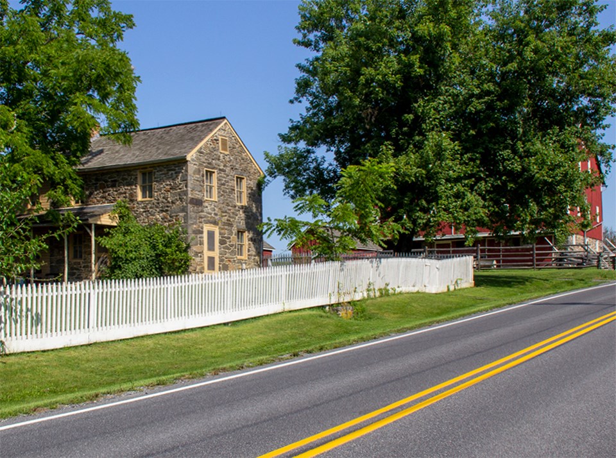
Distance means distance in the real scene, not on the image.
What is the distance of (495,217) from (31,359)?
23.5 metres

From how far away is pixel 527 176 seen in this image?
28.8m

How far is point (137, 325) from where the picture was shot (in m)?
15.4

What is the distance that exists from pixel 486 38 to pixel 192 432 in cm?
2908

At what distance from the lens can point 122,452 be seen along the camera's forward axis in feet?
20.9

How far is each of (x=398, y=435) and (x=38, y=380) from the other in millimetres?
7635

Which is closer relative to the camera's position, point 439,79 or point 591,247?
point 439,79

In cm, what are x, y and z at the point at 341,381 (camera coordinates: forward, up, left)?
(972, -239, -53)

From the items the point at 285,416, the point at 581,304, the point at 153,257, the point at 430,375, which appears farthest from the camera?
the point at 153,257

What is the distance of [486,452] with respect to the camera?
6098 mm

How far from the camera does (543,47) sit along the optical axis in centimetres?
2888

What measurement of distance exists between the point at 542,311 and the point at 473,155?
12.3m

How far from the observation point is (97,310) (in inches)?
575

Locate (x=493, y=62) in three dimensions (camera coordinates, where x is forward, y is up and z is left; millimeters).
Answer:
(30734, 8242, -9195)

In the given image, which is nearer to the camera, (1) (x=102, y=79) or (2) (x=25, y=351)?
(2) (x=25, y=351)

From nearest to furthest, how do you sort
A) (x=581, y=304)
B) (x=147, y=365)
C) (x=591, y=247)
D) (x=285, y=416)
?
(x=285, y=416), (x=147, y=365), (x=581, y=304), (x=591, y=247)

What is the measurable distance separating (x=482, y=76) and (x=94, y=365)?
24.1 m

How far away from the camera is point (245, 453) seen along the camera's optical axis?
242 inches

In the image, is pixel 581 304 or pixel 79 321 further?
pixel 581 304

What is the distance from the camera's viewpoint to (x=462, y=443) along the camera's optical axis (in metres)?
6.38

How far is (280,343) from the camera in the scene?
15312 millimetres

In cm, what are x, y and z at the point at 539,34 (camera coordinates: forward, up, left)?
(3033, 951, -1133)

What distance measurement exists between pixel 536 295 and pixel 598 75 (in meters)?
12.3
